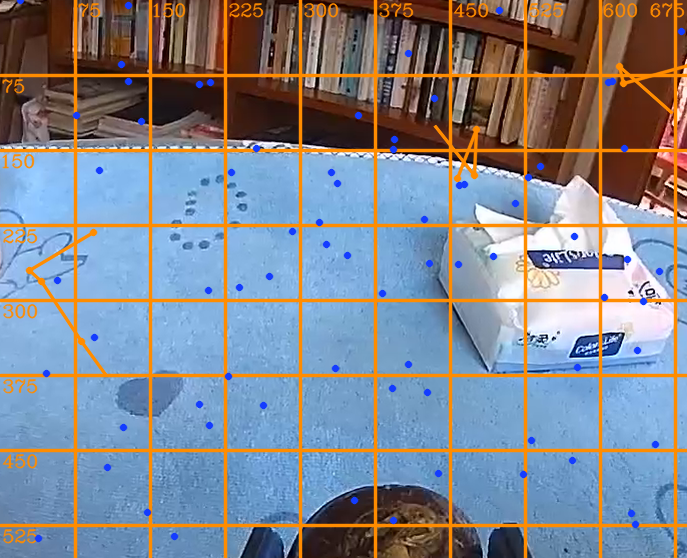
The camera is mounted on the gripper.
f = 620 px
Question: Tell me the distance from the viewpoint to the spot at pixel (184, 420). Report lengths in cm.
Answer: 27 cm

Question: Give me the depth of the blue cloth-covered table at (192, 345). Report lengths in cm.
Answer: 32 cm

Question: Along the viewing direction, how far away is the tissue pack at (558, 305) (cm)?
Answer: 32 cm

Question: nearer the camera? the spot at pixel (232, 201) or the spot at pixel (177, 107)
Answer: the spot at pixel (232, 201)

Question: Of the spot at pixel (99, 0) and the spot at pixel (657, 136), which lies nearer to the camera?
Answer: the spot at pixel (657, 136)

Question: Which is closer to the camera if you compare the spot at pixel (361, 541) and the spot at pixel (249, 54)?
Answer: the spot at pixel (361, 541)

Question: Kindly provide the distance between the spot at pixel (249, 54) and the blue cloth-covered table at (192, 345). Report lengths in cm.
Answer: 135 cm

